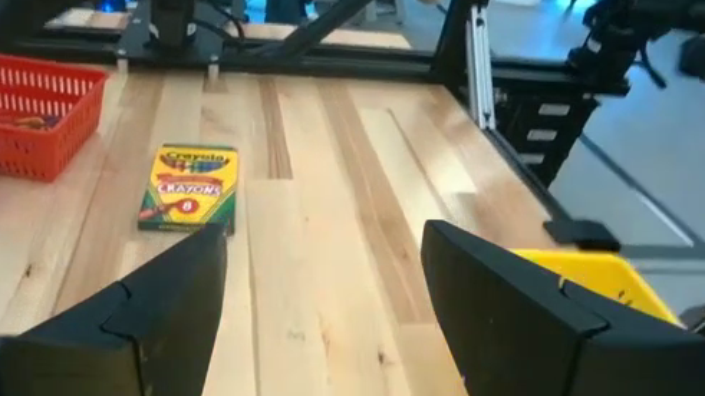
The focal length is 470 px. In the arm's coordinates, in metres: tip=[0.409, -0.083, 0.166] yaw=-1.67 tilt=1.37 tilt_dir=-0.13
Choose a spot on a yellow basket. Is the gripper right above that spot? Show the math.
Yellow basket: at (599, 271)
Going straight down, the gripper lands: below the image
Gap right in the image ≈ 0.203 m
Gap up in the image ≈ 0.131 m
Image right, in the arm's axes = (cos(yaw), sin(yaw)) = (cos(-1.67), sin(-1.67)) = (-0.099, -0.995)
Image up, in the arm's axes = (-sin(yaw), cos(yaw)) = (0.995, -0.099)
Move = gap right × image right + gap up × image up = 0.203 × (-0.099, -0.995) + 0.131 × (0.995, -0.099) = (0.110, -0.215) m
Goal = tip + move = (0.409, -0.083) + (0.110, -0.215) = (0.519, -0.298) m
Length of the move = √(0.110² + (-0.215)²) = 0.242 m
Lined up (within 0.02 m)? 0.242 ≥ 0.02, so no
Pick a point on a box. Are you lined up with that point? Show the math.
Box: at (188, 200)
Going straight down, the gripper lands: below the image
Gap right in the image ≈ -0.073 m
Gap up in the image ≈ 0.212 m
Image right, in the arm's axes = (cos(yaw), sin(yaw)) = (cos(-1.67), sin(-1.67)) = (-0.099, -0.995)
Image up, in the arm's axes = (-sin(yaw), cos(yaw)) = (0.995, -0.099)
Move = gap right × image right + gap up × image up = -0.073 × (-0.099, -0.995) + 0.212 × (0.995, -0.099) = (0.218, 0.052) m
Goal = tip + move = (0.409, -0.083) + (0.218, 0.052) = (0.627, -0.031) m
Length of the move = √(0.218² + 0.052²) = 0.224 m
Lined up (within 0.02 m)? 0.224 ≥ 0.02, so no
